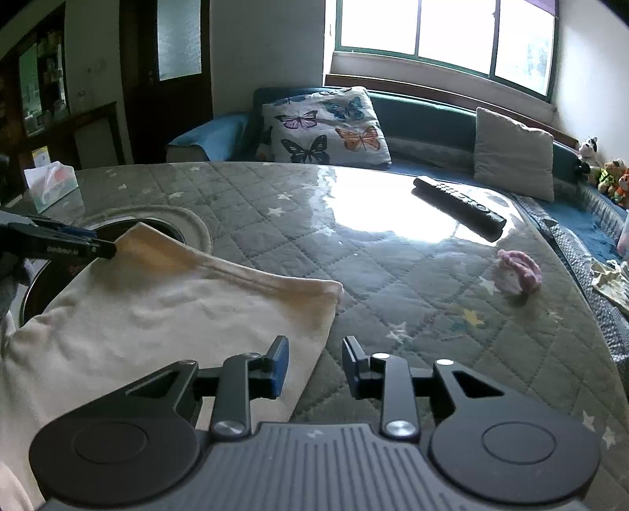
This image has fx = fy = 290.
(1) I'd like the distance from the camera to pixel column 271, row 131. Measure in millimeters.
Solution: 1412 mm
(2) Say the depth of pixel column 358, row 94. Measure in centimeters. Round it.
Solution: 140 cm
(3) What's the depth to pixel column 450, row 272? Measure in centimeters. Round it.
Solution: 29 cm
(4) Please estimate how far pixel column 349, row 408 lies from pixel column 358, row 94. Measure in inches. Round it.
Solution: 65 in
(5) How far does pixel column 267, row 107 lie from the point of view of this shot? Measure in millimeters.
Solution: 1459 mm
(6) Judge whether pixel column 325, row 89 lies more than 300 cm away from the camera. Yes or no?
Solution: no
